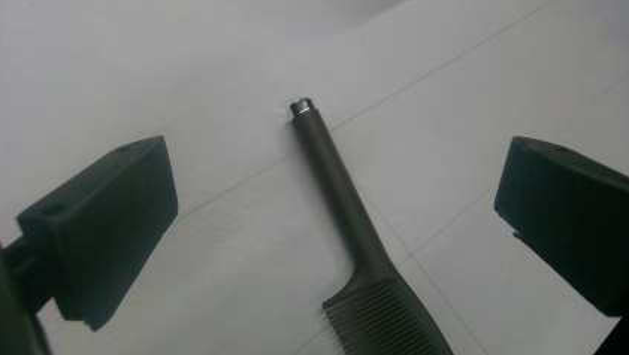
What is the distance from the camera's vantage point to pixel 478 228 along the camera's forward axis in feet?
0.681

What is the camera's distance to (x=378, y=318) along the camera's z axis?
0.177m

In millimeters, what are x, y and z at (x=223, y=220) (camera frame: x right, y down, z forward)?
(-52, 24, 185)

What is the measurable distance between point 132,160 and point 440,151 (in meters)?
0.198

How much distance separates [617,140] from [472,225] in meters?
0.154

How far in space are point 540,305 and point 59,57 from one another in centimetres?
33.7

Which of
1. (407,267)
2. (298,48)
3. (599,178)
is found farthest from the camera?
(298,48)

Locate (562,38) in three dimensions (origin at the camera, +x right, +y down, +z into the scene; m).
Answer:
(0.218, -0.123, 0.283)

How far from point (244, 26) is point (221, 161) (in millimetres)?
107

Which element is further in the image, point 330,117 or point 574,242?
point 330,117

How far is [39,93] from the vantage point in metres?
0.194

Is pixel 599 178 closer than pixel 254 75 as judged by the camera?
Yes

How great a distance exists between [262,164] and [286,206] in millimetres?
30

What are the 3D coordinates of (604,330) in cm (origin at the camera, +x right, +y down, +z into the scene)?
(17.8, 9.4, 19.7)

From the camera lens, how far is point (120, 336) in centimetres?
15.8

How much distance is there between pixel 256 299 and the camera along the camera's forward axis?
0.173 metres

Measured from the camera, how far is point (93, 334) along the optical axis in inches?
6.16

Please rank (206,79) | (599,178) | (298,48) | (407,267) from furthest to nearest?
(298,48), (206,79), (407,267), (599,178)

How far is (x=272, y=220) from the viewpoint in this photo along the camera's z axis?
189 mm

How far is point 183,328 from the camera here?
0.163m

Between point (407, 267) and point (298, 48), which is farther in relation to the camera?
point (298, 48)

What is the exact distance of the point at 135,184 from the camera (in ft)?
0.234

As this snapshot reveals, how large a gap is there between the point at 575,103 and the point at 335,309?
252 millimetres
